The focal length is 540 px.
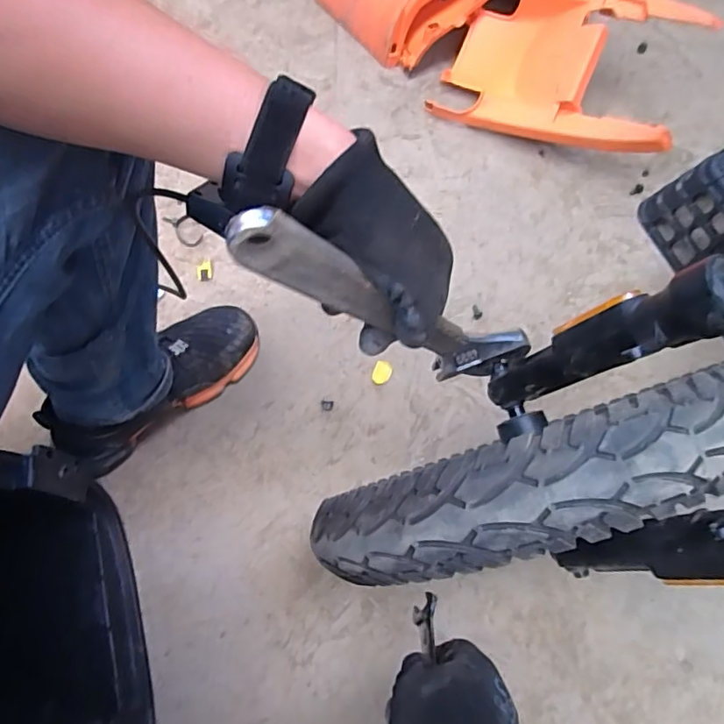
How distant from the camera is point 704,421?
274mm

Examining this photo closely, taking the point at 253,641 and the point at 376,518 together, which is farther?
the point at 253,641

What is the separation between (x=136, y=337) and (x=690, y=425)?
44.4cm

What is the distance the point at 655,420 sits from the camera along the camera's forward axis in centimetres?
27.7

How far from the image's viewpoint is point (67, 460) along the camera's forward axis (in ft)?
1.749

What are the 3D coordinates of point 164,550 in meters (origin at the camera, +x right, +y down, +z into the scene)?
(-0.224, 0.214, 0.618)

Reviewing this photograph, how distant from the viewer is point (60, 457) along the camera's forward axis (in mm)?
524

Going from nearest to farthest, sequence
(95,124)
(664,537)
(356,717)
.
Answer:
(95,124)
(664,537)
(356,717)

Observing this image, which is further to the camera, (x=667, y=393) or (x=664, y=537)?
(x=664, y=537)

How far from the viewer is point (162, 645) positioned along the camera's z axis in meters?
0.576

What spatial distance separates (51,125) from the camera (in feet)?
0.848

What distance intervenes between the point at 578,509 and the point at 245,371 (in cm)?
50.5

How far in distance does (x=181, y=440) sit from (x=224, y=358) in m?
0.116

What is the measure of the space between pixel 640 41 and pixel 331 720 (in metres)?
1.126

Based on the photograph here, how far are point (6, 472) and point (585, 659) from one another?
603mm

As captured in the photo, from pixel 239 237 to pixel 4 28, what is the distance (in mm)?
124

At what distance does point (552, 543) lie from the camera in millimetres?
280

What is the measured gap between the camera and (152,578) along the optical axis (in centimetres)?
60.4

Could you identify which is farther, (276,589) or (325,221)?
(276,589)

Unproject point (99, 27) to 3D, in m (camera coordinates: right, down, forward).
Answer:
(-0.115, -0.146, 0.238)

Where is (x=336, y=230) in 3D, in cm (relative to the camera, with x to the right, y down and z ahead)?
(-1.4, -7.0, 28.9)

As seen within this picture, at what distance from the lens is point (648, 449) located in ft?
0.879

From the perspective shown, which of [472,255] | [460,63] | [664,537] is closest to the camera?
[664,537]
